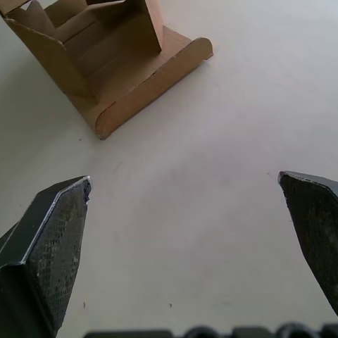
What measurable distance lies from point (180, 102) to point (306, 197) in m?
0.111

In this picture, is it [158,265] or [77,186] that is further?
[158,265]

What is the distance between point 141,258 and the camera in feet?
0.420

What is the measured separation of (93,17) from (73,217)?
0.732 ft

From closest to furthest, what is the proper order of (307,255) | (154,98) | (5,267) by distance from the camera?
1. (5,267)
2. (307,255)
3. (154,98)

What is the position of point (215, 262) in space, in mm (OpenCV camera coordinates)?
(20, 40, 117)

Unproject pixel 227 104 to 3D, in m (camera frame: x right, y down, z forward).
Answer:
(0.035, -0.039, 0.165)

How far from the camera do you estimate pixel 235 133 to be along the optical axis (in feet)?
0.498

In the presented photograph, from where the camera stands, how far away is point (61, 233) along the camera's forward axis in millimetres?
71

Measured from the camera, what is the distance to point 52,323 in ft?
0.208

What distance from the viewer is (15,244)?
0.059 m

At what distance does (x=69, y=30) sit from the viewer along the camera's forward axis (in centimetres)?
24.1

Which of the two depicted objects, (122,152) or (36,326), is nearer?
(36,326)

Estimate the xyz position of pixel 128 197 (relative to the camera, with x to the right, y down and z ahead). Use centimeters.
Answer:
(-2.2, 1.5, 14.7)

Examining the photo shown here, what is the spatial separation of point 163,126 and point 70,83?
0.249ft

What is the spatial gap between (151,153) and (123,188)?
0.027 metres

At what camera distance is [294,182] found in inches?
3.66

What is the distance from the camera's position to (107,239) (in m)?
0.137

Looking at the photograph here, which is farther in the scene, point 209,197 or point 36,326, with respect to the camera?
point 209,197

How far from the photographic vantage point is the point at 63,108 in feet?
0.656

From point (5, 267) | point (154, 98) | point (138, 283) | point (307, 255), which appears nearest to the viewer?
point (5, 267)

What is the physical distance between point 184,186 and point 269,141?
5.0 cm
